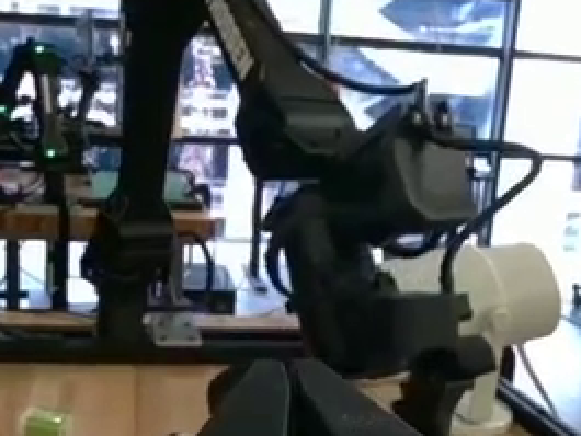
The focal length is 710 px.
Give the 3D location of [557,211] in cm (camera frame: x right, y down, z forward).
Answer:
(155.5, -3.0, 432.8)

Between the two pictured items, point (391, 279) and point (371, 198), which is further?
point (391, 279)

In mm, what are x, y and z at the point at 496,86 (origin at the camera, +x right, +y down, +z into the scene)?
(1260, -803, 4601)

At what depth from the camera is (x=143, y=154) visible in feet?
2.253

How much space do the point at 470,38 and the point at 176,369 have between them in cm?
417.8

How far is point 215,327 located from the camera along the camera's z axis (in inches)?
32.30

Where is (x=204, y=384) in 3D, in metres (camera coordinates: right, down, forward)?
(-0.087, 0.167, 0.703)

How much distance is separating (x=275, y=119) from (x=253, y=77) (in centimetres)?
4.7

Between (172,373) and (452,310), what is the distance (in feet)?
1.242

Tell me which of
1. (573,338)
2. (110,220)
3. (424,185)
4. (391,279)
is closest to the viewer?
(424,185)

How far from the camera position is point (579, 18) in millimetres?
4576

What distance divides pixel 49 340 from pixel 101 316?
60 millimetres

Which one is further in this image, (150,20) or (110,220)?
(110,220)

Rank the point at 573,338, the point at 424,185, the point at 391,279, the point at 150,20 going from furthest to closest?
1. the point at 573,338
2. the point at 150,20
3. the point at 391,279
4. the point at 424,185

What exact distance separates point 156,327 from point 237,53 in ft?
1.247

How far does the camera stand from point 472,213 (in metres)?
0.426

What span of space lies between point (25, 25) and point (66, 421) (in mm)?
3813

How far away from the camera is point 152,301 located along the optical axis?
84.9 cm

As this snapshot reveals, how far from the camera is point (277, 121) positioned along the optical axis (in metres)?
0.465

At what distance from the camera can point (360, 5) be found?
4446mm

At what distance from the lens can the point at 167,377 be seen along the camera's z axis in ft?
2.339

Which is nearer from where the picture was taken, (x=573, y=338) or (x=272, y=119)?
(x=272, y=119)

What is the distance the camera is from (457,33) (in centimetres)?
453.0
